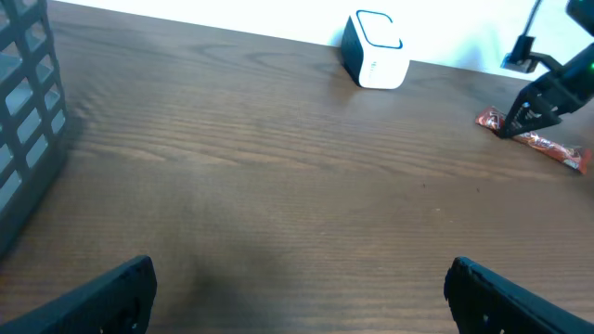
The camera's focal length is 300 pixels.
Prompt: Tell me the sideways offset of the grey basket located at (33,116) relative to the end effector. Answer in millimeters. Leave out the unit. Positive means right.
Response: -179

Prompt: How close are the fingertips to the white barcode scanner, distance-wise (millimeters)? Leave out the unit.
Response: 448

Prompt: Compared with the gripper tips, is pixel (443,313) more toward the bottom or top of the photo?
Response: bottom

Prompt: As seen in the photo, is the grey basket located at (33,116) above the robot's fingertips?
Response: yes

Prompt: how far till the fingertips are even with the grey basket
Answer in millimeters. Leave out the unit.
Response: 125

